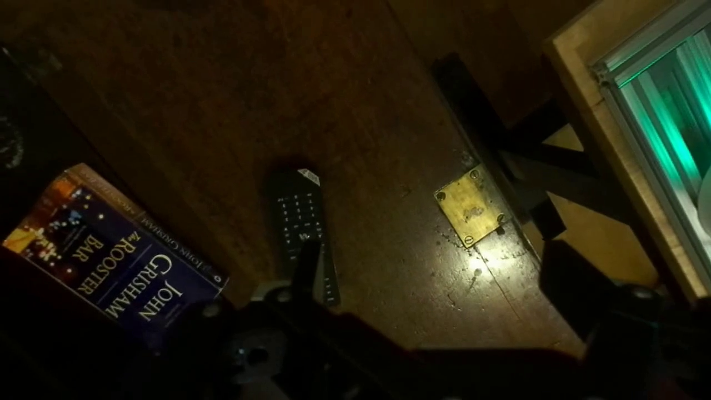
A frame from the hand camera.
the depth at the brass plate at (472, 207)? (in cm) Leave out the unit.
47.3
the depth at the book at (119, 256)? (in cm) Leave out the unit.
41.7
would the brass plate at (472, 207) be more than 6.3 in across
no
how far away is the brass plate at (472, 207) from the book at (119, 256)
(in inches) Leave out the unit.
15.1
